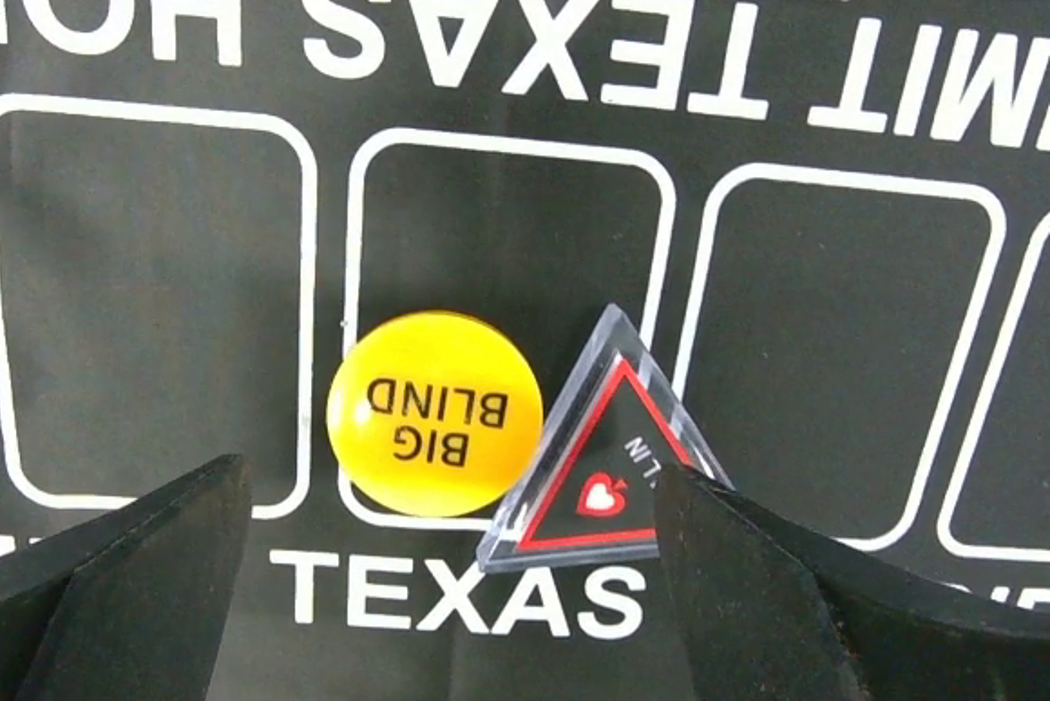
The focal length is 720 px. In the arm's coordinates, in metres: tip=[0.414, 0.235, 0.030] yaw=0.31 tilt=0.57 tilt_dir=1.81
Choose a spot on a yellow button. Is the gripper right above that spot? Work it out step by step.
Yellow button: pixel (437, 403)
Spot straight below the gripper: (450, 444)
Error right in the picture ~ -0.003 m
Error up in the picture ~ 0.010 m
Picture right, in the arm's axes = (cos(yaw), sin(yaw)) = (cos(0.31), sin(0.31)) = (0.952, 0.305)
Picture up, in the arm's axes = (-sin(yaw), cos(yaw)) = (-0.305, 0.952)
Move = error right * picture right + error up * picture up = -0.003 * (0.952, 0.305) + 0.010 * (-0.305, 0.952) = (-0.006, 0.009) m
Target = tip + move = (0.414, 0.235) + (-0.006, 0.009) = (0.408, 0.244) m
Length of the move = sqrt((-0.006)**2 + 0.009**2) = 0.011 m
Lined up (within 0.02 m)? 0.011 < 0.02, so yes
